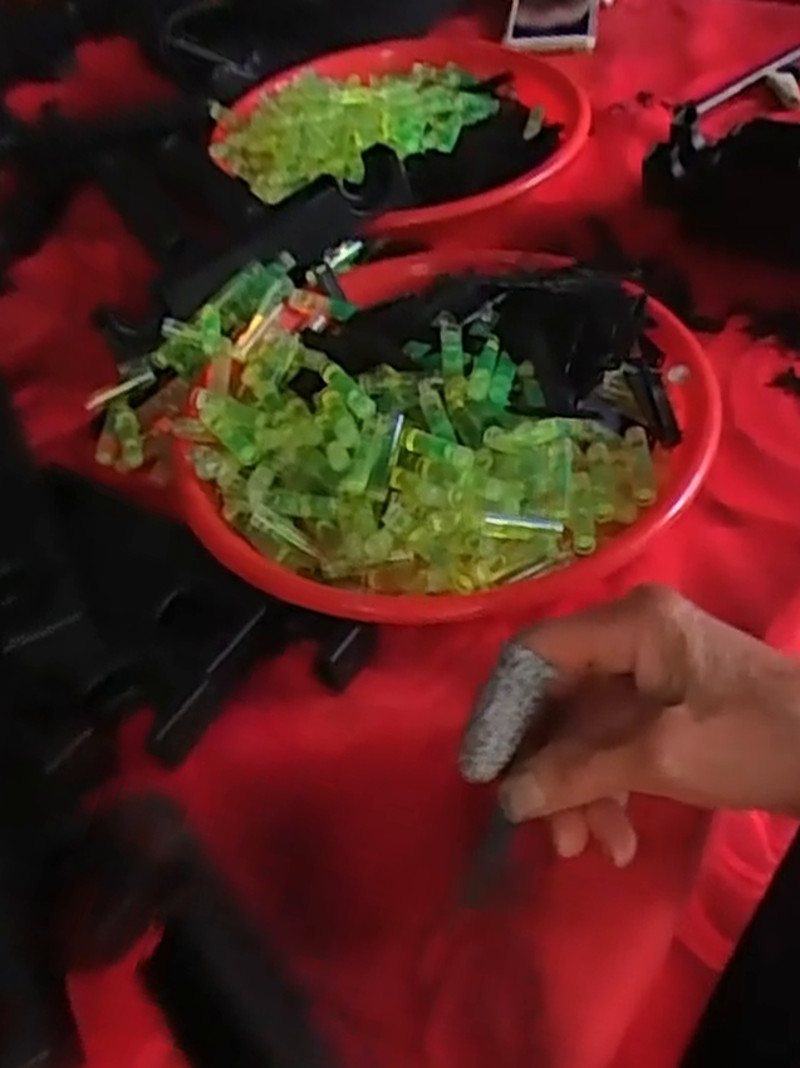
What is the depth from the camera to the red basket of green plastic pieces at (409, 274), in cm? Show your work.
Edge pixels: (173, 443), (719, 443)
Physical size across the line of sight ~ 25.9 cm
Apparent size = 719 - 173 = 546 px
Focal length ~ 1010 px
Distance = focal length * physical size / apparent size = 1010 * 25.9 / 546 = 47.9 cm
